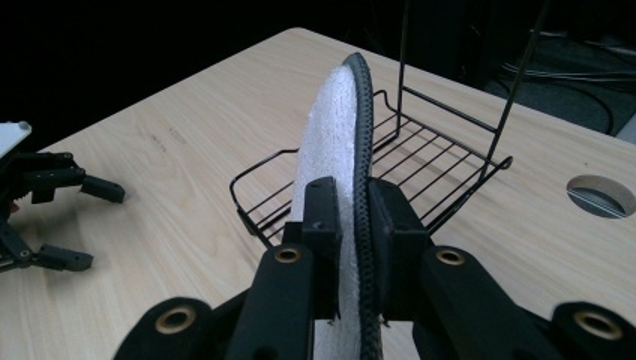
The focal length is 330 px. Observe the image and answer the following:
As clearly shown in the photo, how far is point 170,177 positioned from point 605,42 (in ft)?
7.084

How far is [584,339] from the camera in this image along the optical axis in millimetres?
50

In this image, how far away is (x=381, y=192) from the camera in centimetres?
9.1

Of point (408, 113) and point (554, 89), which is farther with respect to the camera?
point (554, 89)

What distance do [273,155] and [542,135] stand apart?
28.8 cm

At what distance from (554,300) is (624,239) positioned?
0.086 m

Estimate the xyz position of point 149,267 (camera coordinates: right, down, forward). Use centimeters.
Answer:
(-15.6, 8.2, 30.1)

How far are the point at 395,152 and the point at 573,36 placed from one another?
2.003 m

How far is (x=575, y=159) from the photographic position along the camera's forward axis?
1.038ft

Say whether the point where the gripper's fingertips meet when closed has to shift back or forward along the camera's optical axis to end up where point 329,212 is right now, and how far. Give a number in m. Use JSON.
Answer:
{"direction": "back", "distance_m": 0.030}

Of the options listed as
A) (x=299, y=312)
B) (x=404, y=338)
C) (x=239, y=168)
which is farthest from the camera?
(x=239, y=168)

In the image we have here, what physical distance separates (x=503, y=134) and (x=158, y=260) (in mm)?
378

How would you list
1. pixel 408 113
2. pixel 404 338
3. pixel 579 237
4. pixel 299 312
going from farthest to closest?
pixel 408 113 → pixel 579 237 → pixel 404 338 → pixel 299 312

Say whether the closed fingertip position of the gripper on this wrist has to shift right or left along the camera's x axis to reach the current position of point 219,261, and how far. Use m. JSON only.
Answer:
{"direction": "left", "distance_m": 0.097}

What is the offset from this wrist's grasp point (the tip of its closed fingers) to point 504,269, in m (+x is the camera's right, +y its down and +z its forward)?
(0.137, 0.063, 0.141)

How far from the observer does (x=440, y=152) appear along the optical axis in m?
0.348

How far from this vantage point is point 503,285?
24.4 cm

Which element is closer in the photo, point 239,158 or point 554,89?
point 239,158

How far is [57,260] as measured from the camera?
0.283m

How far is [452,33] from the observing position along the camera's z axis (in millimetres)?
1262

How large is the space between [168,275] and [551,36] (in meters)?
2.222

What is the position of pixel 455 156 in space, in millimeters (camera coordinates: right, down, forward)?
(144, -24, 340)

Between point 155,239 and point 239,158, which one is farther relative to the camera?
point 239,158

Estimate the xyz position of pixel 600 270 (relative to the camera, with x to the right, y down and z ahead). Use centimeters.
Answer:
(21.1, 6.8, 24.2)

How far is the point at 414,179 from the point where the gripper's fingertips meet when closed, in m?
0.232

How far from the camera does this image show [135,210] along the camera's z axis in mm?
353

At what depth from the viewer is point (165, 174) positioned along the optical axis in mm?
387
